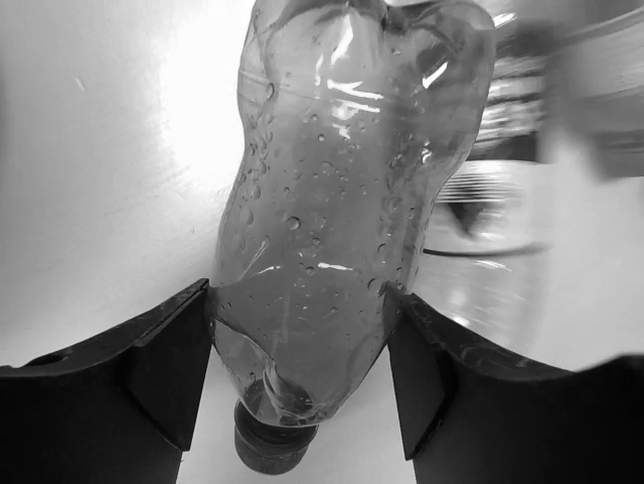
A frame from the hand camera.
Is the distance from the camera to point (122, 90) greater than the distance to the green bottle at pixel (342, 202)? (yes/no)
Yes.
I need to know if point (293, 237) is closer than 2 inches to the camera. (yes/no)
No.
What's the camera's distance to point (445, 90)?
About 4.0 inches.
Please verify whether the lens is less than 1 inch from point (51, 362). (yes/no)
No.
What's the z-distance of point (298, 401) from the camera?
About 4.5 inches.
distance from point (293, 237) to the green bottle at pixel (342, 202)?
About 0.6 inches.
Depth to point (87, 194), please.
About 7.4 inches.
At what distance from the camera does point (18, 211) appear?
About 7.2 inches.
